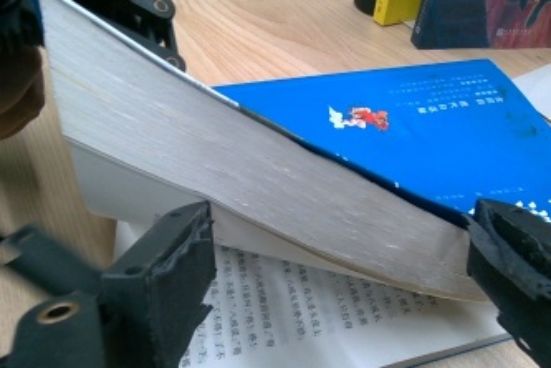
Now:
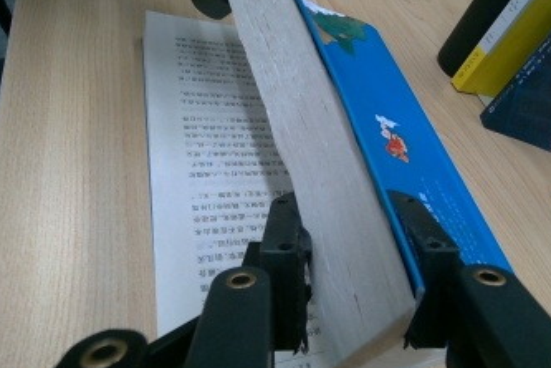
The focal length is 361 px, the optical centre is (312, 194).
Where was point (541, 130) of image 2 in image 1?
[472, 30]
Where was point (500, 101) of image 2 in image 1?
[422, 19]
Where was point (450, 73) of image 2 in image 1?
[370, 12]
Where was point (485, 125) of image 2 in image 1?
[418, 47]
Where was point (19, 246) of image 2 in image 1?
[7, 307]
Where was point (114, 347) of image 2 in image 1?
on the gripper
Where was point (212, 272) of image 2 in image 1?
hidden
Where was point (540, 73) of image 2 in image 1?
out of view
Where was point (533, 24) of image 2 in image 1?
out of view
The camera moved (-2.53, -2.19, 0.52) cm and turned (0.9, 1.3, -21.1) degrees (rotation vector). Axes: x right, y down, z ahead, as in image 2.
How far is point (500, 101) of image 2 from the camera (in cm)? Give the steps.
Same point in image 1: (422, 19)
Lens distortion: small
With the camera's turn undone = (422, 19) rotated by (-0.9, -1.3, 21.1) degrees = (466, 76)
Shift in x = 466 - 500 = -34 px
Pixels from centre = 466 - 312 = 154 px
Depth = (focal length × move right - pixels from centre × move ahead) / shift = (361 × (-2.53) - 154 × 0.52) / (-34) = (-913.33 - 80.08) / (-34) = -993.41 / (-34) = 29.2 cm
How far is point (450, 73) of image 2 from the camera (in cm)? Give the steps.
Same point in image 1: (370, 12)
Lens distortion: small
With the camera's turn undone = (370, 12) rotated by (-0.9, -1.3, 21.1) degrees = (421, 51)
Shift in x = 421 - 450 = -29 px
Pixels from centre = 421 - 312 = 109 px
Depth = (focal length × move right - pixels from centre × move ahead) / shift = (361 × (-2.53) - 109 × 0.52) / (-29) = (-913.33 - 56.68) / (-29) = -970.01 / (-29) = 33.4 cm
